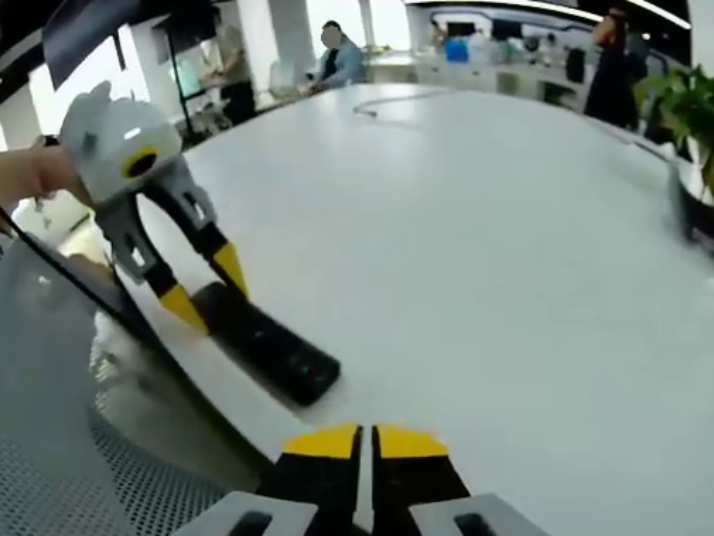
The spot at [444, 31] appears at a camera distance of 3.36 m.
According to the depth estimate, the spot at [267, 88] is 2.83 m from the camera.
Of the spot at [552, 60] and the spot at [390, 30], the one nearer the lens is the spot at [552, 60].
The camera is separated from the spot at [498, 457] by 0.13 m.
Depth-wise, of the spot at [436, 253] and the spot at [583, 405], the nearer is the spot at [583, 405].
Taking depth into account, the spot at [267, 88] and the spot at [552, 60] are 3.39 m apart.
